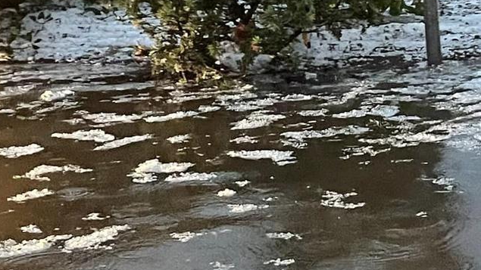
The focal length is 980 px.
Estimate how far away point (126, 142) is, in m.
5.41
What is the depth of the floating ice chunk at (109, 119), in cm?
590.6
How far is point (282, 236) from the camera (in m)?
4.00
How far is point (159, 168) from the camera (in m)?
4.93
